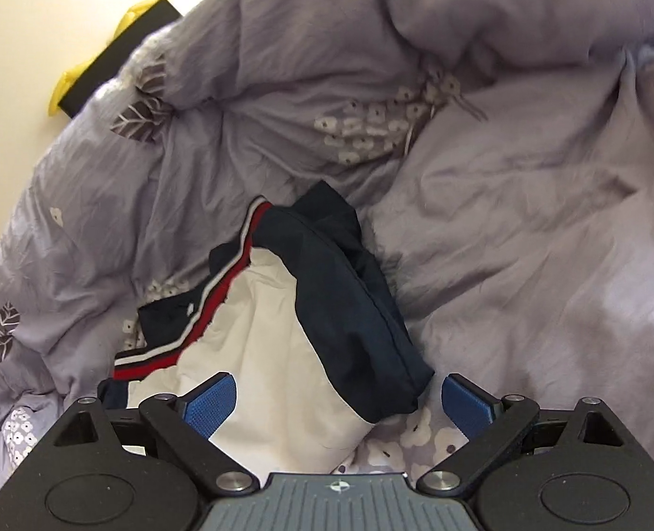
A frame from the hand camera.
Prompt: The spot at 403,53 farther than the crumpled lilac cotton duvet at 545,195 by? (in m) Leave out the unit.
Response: 0.072

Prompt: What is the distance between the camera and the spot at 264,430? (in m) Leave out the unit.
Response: 0.216

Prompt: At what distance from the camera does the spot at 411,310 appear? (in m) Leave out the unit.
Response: 0.206

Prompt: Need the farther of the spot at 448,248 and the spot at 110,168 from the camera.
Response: spot at 110,168

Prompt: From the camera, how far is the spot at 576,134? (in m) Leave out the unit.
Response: 0.193

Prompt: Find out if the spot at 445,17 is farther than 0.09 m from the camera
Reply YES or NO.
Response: YES

